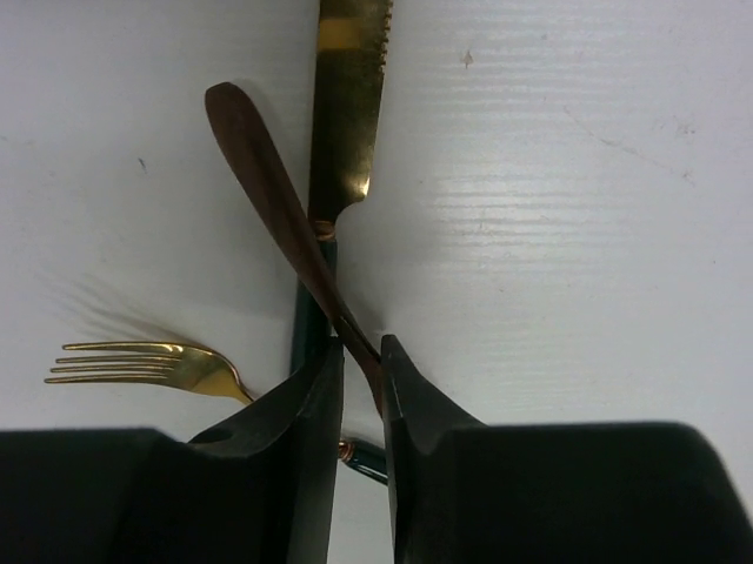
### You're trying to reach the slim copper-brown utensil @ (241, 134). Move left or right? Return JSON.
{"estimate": "left"}

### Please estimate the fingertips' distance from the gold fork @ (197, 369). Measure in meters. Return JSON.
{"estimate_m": 0.060}

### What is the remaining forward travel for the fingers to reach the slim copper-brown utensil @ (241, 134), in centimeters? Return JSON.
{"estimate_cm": 1.9}

